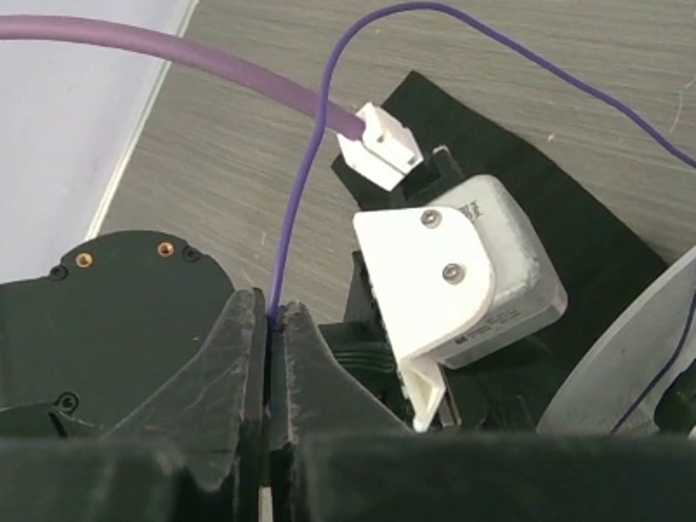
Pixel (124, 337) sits 197 mm from the camera.
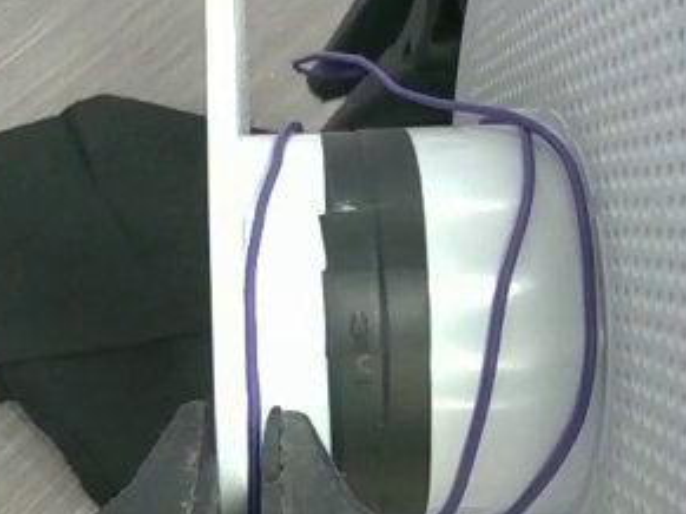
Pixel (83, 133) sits 588 mm from the camera.
